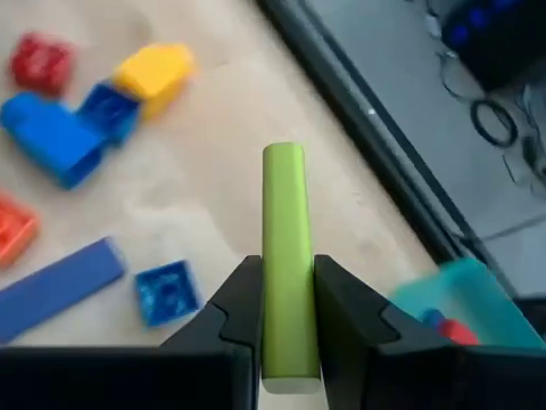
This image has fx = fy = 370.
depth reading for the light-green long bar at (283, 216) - 0.107 metres
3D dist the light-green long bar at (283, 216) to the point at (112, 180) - 0.179 metres
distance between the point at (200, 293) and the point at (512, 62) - 2.258 metres
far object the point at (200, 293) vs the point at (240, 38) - the point at (240, 38)
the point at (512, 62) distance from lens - 1.941 metres
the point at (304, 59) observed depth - 0.348 metres
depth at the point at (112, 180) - 0.245 metres
